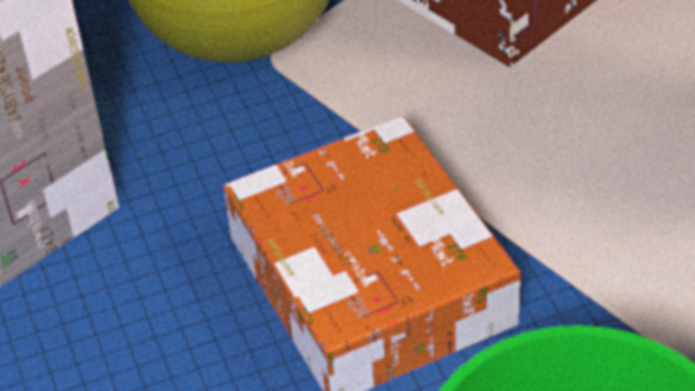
Measure pixel (301, 217) to pixel (509, 151), straight line. Give it in meters. -> About 0.095 meters
Measure pixel (20, 100) to pixel (365, 384), straight line. Give it in meters. -> About 0.143 meters
Measure pixel (20, 240) to pixel (278, 118), straight line. Give it in meters. -> About 0.111 meters
What's the distance from my viewpoint to pixel (20, 240), in meters? -> About 0.575 meters
Could you figure out which of pixel (278, 118) and pixel (20, 100) is farther away? -> Pixel (278, 118)
i need the depth for pixel (471, 262)
Give it in meters. -> About 0.540 meters
depth of pixel (509, 151)
Give it in meters. -> About 0.611 meters
